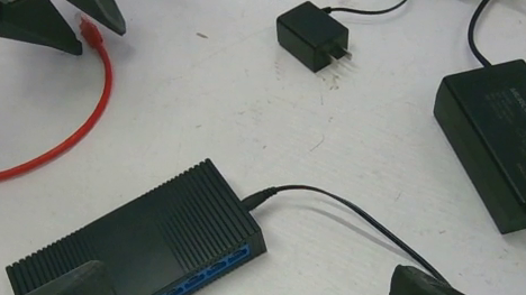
Q1. If you stood beside the camera facing the same way as the lens, which side is the ribbed black switch box at (181, 234) on, left or right?
a: right b: left
A1. b: left

Q2. If the plug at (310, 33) were moved farther out on its current side of the gripper, which way would it go in the image, right or left?
a: left b: right
A2. b: right

Q3. If the gripper moved a little to the left in this view, would it get closer to the plug?
a: yes b: no
A3. b: no

Q4. If you covered the half of the photo that does show the part of the ribbed black switch box at (181, 234), which half would stay visible, right or left?
a: left b: right
A4. b: right

